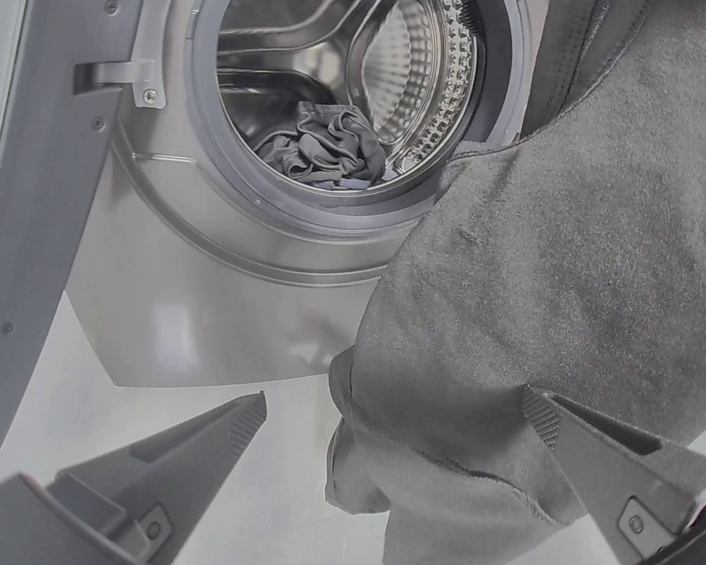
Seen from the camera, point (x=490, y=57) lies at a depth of 9 in.
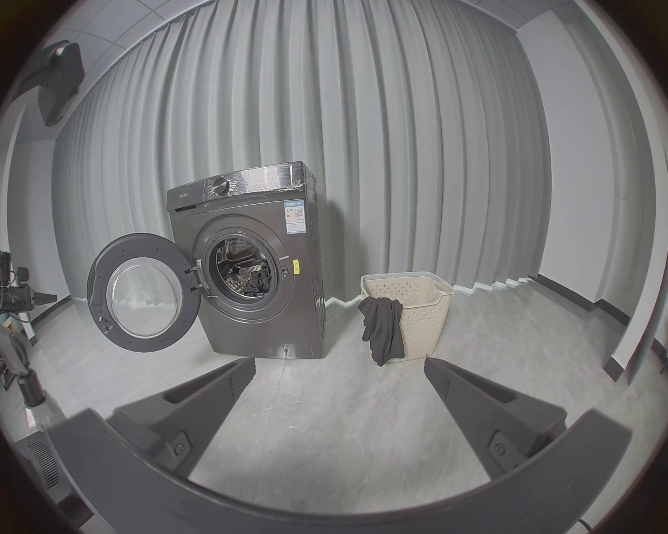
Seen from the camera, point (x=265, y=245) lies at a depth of 25 in.
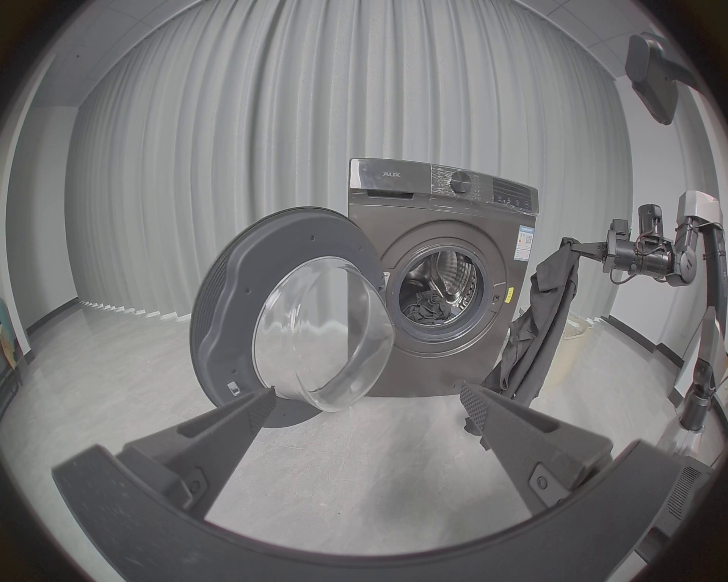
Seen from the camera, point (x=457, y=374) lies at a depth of 28 in.
